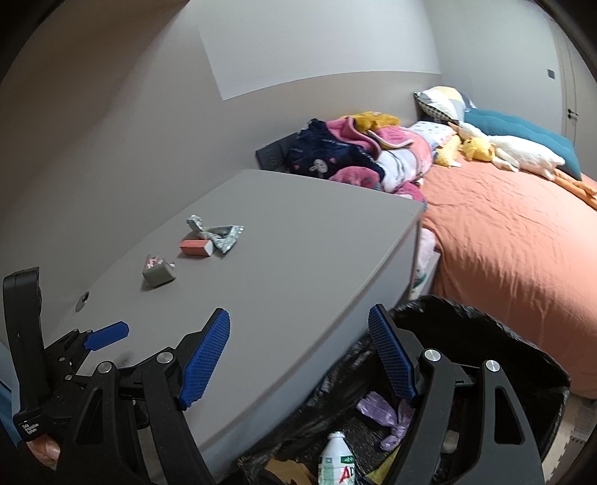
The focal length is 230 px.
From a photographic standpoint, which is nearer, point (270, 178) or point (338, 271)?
point (338, 271)

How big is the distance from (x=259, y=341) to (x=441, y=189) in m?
0.921

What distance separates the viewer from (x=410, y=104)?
1217 millimetres

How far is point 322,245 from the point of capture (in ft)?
0.984

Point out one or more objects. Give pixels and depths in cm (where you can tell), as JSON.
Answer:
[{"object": "black trash bag", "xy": [485, 336], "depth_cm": 22.7}, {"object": "bed", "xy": [515, 239]}, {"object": "crumpled purple wrapper", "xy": [384, 414], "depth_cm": 32.4}, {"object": "white plastic bottle", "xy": [336, 466]}, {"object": "yellow plush toy", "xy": [476, 149], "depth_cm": 88.9}]

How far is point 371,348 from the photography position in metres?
0.289

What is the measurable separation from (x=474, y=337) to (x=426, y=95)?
1.726m

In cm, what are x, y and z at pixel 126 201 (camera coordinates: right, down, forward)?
(-41.1, -11.8, 42.2)

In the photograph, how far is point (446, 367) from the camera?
0.207 feet

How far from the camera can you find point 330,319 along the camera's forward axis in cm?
21.8

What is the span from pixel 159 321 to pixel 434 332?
40.5cm

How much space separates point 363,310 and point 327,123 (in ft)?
1.876

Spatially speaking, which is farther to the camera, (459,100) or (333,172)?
(459,100)

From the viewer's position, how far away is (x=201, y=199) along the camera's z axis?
0.550 m

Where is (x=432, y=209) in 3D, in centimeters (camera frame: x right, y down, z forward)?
(47.3, -14.8, 71.2)

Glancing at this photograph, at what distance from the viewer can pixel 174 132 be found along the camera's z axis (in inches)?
17.44

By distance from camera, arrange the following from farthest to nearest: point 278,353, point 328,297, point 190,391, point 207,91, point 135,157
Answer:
1. point 207,91
2. point 135,157
3. point 328,297
4. point 278,353
5. point 190,391

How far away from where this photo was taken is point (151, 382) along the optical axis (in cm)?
5.6
